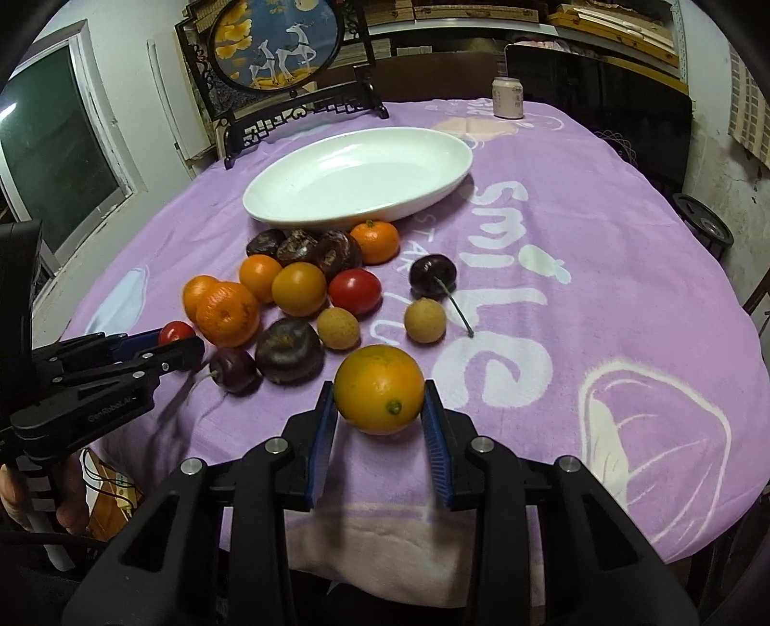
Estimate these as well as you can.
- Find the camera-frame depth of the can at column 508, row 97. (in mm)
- 431 mm
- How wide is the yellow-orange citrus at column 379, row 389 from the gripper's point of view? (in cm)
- 3.4 cm
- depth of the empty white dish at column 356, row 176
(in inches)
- 12.9 in
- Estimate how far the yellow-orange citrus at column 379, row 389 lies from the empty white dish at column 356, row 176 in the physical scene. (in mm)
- 299 mm
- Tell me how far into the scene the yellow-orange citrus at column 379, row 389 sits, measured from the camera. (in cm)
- 10.0 cm
